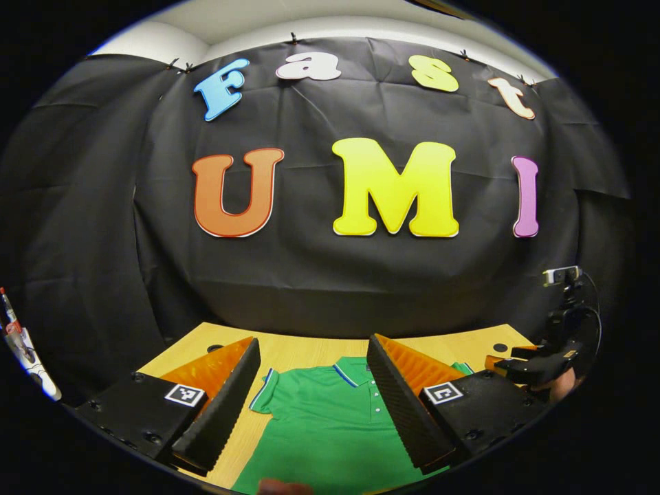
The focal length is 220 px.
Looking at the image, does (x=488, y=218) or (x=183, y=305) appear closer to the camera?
(x=488, y=218)

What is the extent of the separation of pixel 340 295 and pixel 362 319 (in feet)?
0.34

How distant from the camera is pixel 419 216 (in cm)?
52.8

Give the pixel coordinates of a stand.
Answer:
[568, 304]

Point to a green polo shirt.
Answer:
(324,426)

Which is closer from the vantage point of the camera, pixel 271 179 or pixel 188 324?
pixel 271 179

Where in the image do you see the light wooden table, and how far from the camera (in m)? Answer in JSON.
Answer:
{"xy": [302, 349], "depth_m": 0.529}

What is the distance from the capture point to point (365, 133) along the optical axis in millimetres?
519

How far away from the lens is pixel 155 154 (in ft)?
1.70

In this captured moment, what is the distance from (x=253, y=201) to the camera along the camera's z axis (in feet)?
1.86

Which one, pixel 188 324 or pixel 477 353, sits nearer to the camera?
pixel 477 353

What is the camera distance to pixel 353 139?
1.712 ft

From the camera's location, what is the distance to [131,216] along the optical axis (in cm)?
50.0

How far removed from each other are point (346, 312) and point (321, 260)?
0.589 feet

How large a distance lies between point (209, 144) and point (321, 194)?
1.403ft

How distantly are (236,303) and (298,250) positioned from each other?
27.4cm

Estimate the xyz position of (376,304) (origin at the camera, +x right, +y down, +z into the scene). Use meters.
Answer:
(0.127, 0.176, 0.568)

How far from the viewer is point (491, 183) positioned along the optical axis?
0.49m

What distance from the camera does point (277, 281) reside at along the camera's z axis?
0.58 metres

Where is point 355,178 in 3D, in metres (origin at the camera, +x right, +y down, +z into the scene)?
(0.066, -0.201, 0.535)
